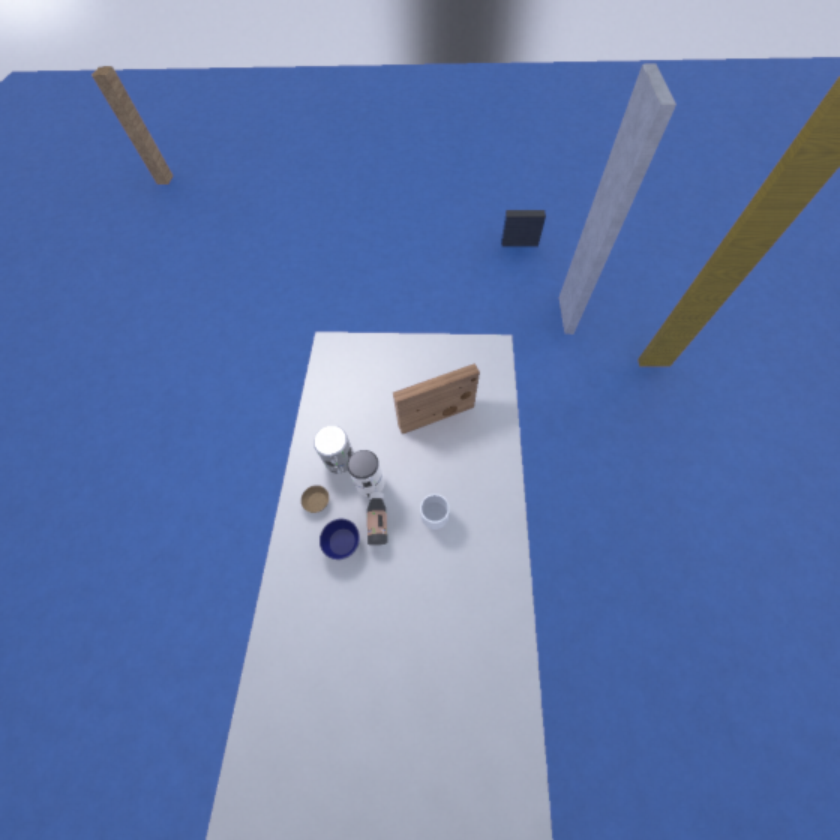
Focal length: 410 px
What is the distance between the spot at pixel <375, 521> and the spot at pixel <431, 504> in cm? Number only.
13.2
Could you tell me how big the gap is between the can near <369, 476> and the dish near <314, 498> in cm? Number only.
6.2
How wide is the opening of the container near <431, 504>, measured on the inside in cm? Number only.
5.6
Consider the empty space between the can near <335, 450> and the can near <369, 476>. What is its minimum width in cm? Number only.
2.9
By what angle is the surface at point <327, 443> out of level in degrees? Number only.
0
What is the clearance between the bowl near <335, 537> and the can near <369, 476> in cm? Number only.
6.8
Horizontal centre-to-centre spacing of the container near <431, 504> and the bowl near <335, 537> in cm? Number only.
20.9
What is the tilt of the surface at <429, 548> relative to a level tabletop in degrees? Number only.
0
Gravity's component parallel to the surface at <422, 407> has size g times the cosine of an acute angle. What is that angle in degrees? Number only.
0
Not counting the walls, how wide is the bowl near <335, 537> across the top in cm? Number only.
8.1
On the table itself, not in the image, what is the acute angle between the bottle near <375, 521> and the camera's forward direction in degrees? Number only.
1
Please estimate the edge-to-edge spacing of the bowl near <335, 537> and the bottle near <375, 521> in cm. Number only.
1.5
